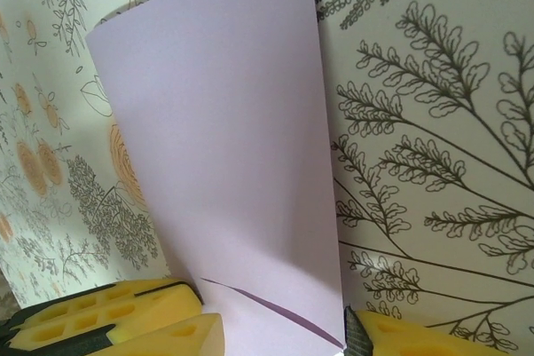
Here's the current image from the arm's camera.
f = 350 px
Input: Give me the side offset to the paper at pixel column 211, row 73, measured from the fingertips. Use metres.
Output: Left 0.02 metres
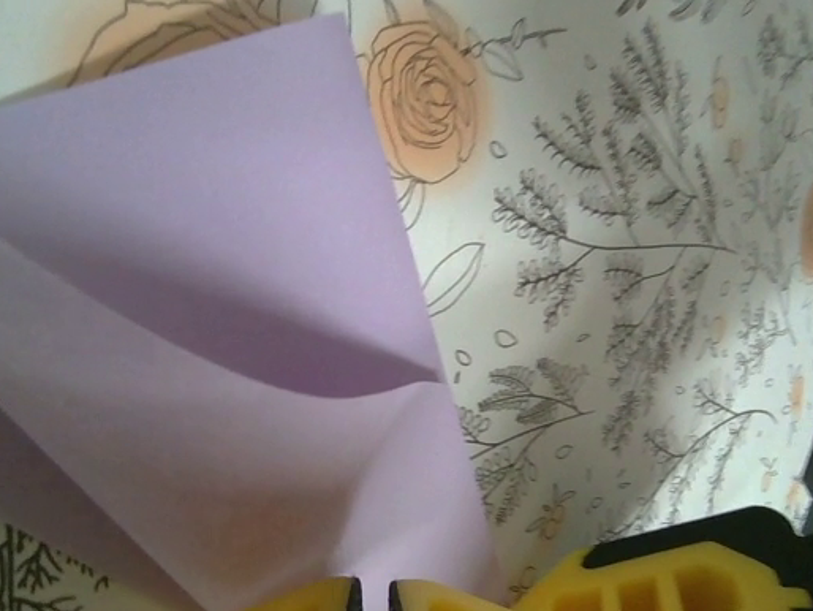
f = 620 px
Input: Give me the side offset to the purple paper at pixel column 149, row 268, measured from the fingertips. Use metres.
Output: Left 0.03 metres
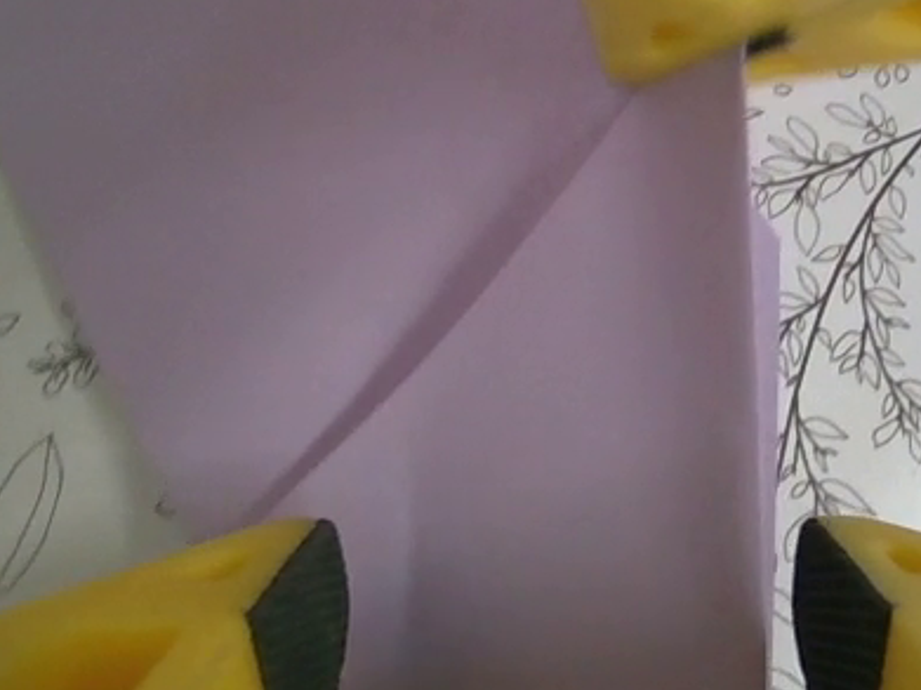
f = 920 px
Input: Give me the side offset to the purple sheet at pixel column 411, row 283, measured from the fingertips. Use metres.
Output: Left 0.02 metres
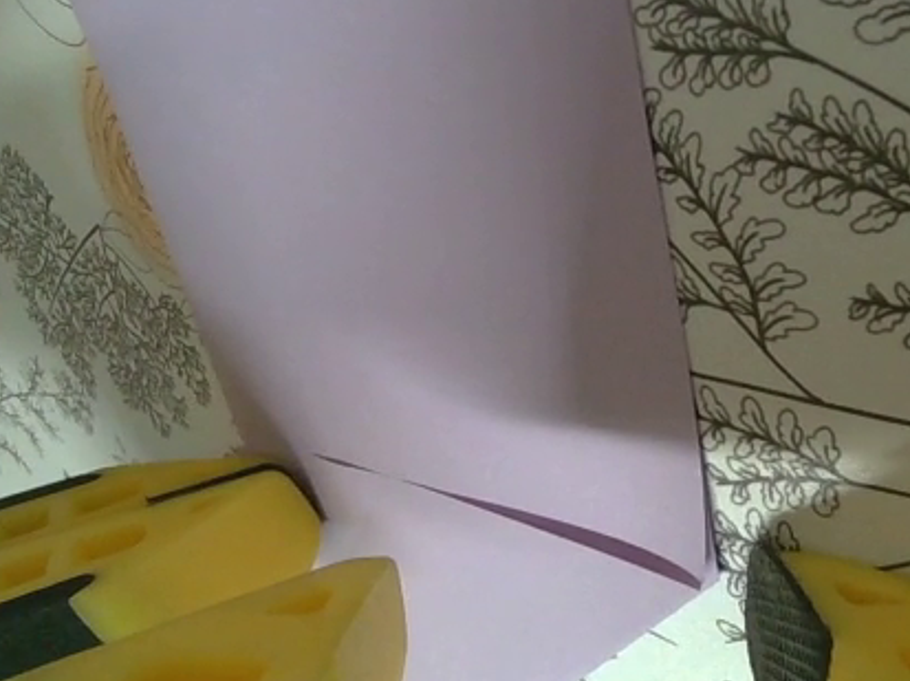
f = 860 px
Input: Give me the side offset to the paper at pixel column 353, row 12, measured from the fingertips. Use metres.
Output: Left 0.03 metres
